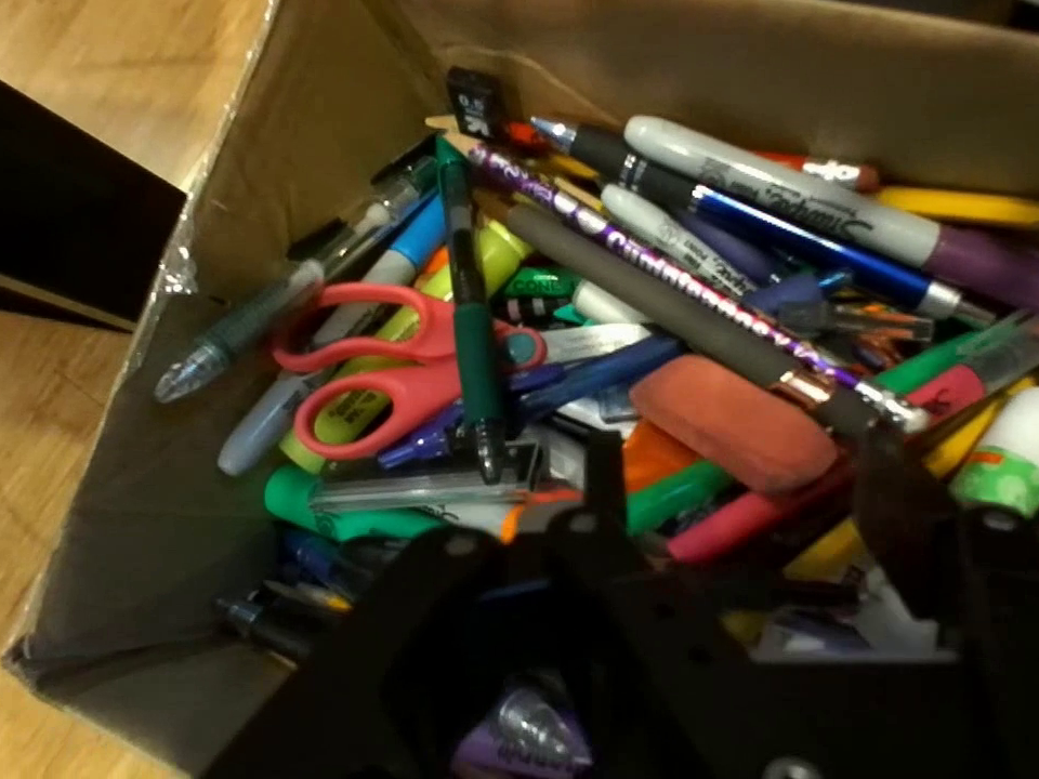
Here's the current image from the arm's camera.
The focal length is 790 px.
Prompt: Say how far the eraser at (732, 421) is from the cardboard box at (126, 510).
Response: 6.2 inches

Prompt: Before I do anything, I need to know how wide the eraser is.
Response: 0.9 inches

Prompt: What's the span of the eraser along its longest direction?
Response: 2.0 inches

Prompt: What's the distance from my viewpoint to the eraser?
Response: 7.7 inches

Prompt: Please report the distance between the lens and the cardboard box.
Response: 8.1 inches

